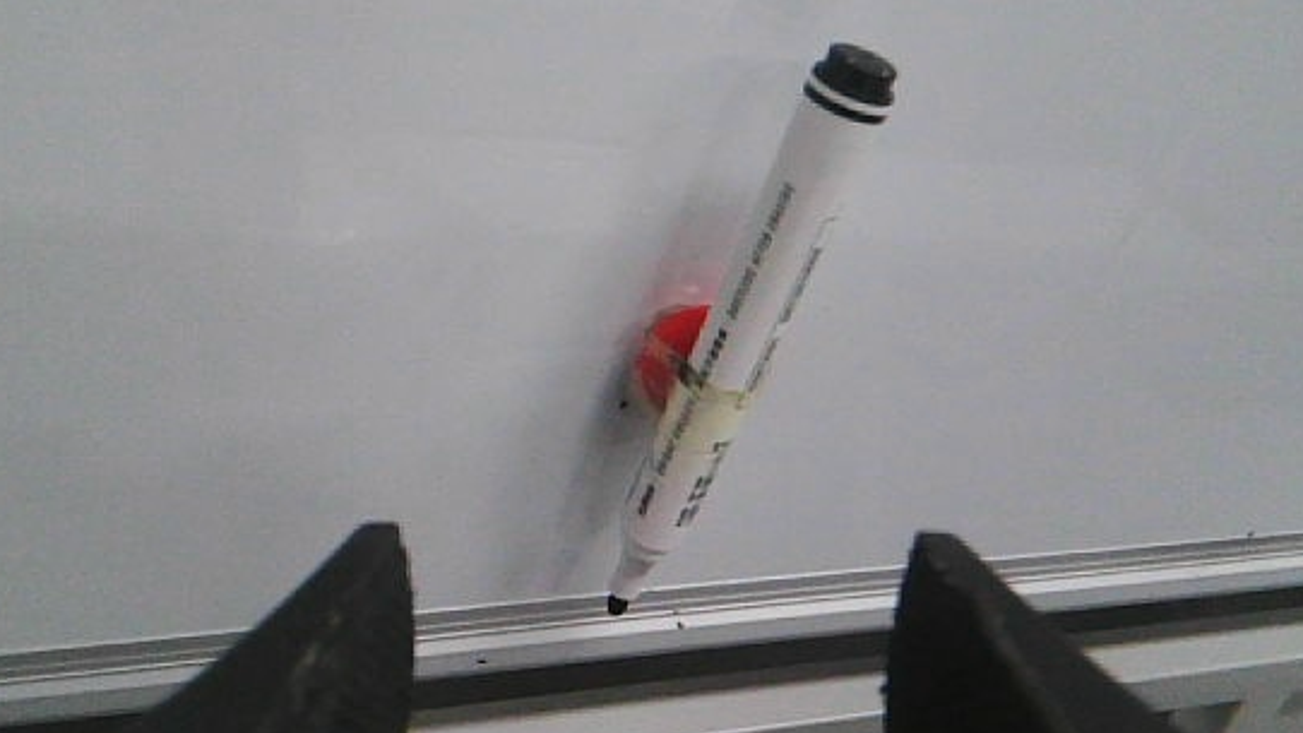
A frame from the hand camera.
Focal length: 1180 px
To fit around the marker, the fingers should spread 14 millimeters.
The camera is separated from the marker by 201 millimeters.
